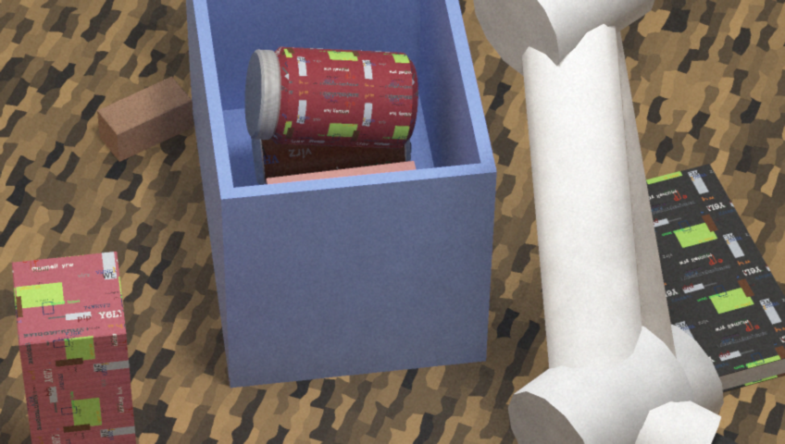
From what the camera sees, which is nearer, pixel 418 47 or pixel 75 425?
pixel 75 425

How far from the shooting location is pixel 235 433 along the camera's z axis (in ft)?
7.42

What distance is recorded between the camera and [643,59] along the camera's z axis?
2.53 metres

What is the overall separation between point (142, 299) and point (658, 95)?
1.572 feet

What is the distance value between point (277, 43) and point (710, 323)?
42.6 centimetres

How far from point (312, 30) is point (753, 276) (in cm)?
41.1

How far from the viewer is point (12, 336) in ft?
7.62

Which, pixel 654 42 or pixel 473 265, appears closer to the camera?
pixel 473 265

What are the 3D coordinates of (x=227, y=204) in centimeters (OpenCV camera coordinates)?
(-11.9, -1.2, 213.0)

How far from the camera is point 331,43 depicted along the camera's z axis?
2437 mm

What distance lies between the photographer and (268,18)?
7.891ft

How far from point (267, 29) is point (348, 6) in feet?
0.23

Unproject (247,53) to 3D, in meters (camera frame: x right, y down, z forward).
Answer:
(-0.119, -0.138, 2.431)

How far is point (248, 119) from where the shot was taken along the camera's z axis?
2288 mm

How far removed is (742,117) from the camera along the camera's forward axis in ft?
8.15

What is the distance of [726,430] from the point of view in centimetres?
226.8

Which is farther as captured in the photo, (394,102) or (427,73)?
(427,73)
